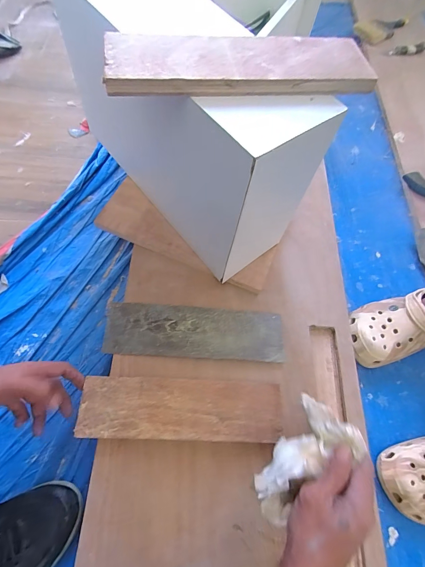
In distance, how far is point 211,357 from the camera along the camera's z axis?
1.622ft

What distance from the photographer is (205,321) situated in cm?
52.2

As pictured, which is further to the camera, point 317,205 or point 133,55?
point 317,205

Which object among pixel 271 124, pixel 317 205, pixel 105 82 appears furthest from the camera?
pixel 317 205

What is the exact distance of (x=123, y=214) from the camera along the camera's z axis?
586 millimetres

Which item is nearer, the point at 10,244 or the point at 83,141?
the point at 10,244

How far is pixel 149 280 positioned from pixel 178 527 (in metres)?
0.366

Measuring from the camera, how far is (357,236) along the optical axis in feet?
2.411

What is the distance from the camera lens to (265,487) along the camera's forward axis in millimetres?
343

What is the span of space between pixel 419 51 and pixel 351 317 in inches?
40.17

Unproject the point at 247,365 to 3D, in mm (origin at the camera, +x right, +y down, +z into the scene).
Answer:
(55, 131, 491)

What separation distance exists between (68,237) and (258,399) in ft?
1.720

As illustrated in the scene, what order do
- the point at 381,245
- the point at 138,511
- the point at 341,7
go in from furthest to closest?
1. the point at 341,7
2. the point at 381,245
3. the point at 138,511

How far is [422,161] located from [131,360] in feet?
2.903

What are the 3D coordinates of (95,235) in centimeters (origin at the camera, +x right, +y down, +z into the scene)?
(-25.9, -10.7, 68.5)

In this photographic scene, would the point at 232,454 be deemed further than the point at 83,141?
No

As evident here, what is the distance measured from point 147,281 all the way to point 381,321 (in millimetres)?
451

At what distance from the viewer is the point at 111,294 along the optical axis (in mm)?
632

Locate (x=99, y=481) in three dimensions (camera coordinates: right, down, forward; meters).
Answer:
(-0.154, 0.270, 0.421)

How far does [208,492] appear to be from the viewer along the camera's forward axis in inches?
16.83

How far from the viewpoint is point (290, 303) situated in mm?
558

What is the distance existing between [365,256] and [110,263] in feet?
1.896

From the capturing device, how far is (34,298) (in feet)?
2.011
